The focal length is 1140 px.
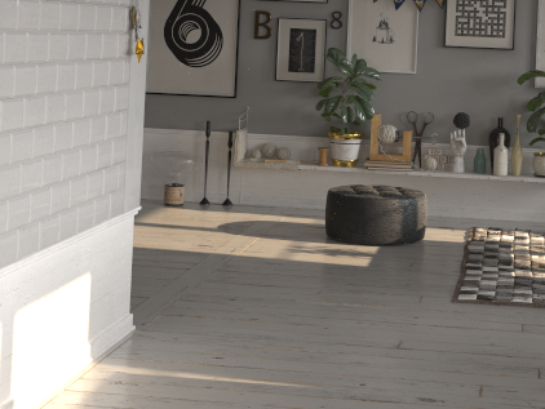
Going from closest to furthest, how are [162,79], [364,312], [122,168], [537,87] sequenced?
1. [122,168]
2. [364,312]
3. [537,87]
4. [162,79]

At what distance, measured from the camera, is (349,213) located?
8076 millimetres

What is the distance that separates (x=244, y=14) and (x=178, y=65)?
702 mm

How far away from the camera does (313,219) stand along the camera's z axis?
9.10 metres

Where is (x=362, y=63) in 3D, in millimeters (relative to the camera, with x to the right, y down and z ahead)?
(716, -1123, 9170)

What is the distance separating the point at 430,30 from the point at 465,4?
1.18 feet

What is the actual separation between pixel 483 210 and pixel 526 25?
1.56 metres

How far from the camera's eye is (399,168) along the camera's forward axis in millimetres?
9159

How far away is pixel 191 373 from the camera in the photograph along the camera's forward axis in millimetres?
5125

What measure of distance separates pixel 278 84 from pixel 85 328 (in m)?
4.70

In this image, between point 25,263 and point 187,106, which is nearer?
point 25,263

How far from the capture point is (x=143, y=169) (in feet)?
32.6

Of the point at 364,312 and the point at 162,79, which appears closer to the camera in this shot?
the point at 364,312

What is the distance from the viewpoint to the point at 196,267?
7.24 m

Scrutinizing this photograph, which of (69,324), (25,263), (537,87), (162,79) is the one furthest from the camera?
(162,79)

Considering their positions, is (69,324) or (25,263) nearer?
(25,263)

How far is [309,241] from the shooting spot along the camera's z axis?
8.18 meters

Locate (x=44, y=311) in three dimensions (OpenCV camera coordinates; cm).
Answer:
(-89, 40, 475)

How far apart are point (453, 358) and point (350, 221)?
2746mm

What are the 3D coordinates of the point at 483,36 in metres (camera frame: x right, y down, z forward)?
(1.72, -1.35, 9.16)

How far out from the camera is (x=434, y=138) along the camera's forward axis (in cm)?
938

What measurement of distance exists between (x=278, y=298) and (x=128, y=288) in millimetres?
1043

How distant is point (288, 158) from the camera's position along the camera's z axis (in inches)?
376
